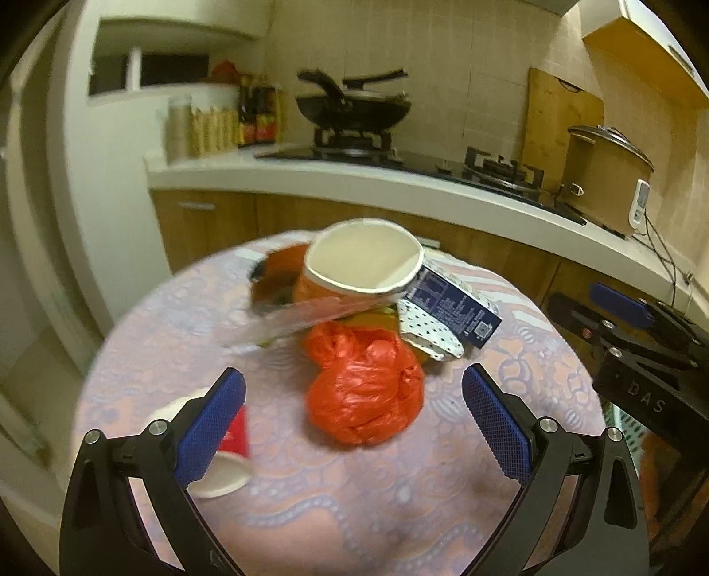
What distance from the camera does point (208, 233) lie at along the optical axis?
59.3cm

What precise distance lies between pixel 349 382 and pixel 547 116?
1.00 meters

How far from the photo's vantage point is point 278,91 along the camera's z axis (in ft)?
2.66

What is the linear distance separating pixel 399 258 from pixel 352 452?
0.504ft

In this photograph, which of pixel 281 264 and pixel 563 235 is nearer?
pixel 281 264

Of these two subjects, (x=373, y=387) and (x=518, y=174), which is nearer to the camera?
(x=373, y=387)

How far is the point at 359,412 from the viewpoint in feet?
0.54

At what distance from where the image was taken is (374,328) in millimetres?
198

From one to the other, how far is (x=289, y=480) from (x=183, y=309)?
0.23 metres

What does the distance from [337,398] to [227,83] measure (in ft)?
3.53

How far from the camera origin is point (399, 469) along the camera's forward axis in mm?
168

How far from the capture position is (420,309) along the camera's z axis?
0.26 meters

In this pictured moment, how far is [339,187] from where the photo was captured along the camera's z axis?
42.9 centimetres

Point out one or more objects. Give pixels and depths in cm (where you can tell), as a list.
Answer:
- dark blue printed carton (456,305): 24.6 cm
- black wok (352,108): 51.3 cm
- large paper cup (363,261): 20.3 cm
- tan lidded pot (607,173)
- small red-and-white cup (221,461): 12.8 cm
- red plastic bag (363,390): 16.6 cm

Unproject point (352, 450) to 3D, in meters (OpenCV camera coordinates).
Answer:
(-0.002, 0.116, 0.179)

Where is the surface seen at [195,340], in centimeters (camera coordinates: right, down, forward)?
(-16.7, 4.8, 24.7)

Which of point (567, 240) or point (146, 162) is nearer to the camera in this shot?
point (567, 240)

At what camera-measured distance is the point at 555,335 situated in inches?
11.33
